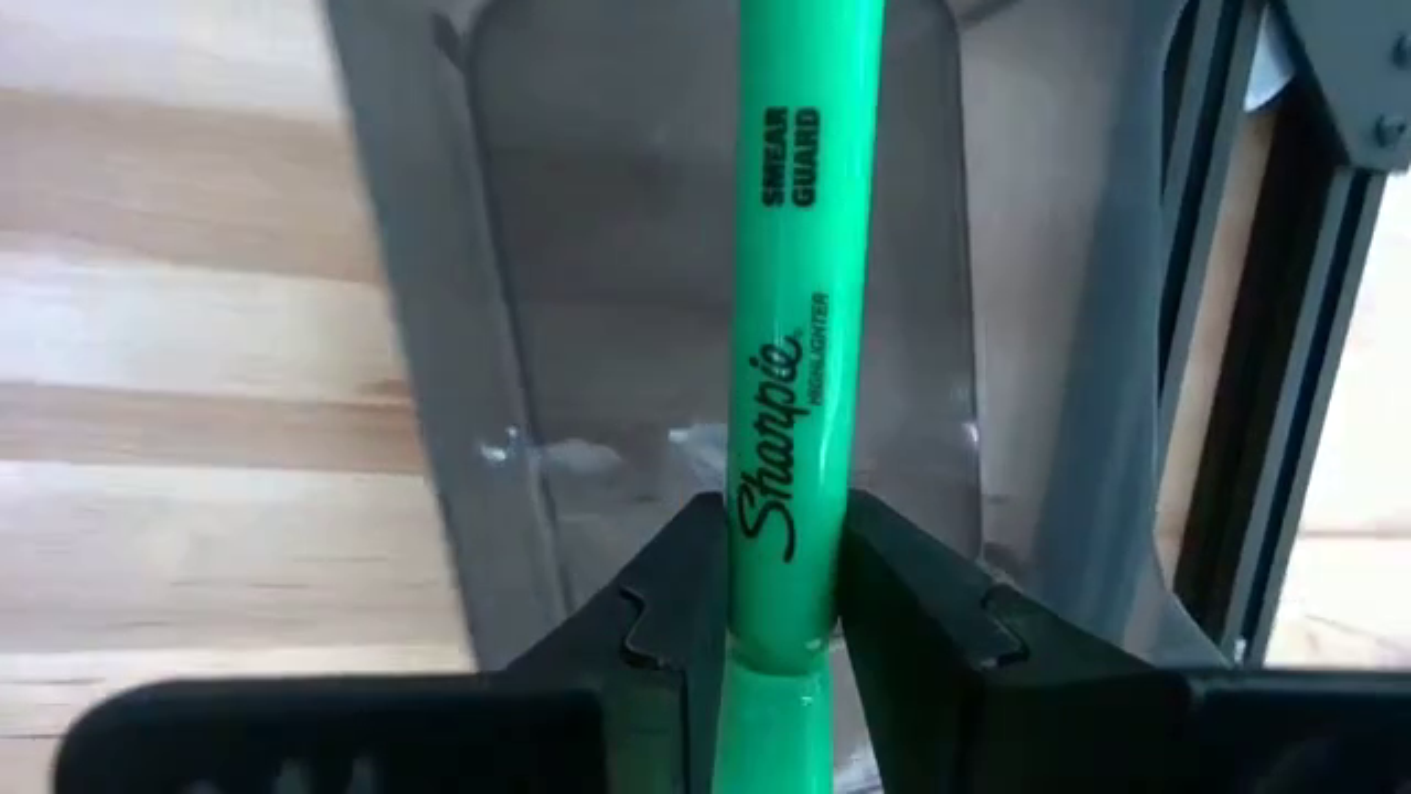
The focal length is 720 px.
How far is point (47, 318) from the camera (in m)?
0.14
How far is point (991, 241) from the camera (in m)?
0.19
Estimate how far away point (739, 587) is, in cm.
9.1
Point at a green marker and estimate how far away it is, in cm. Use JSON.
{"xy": [790, 265], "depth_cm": 8.3}
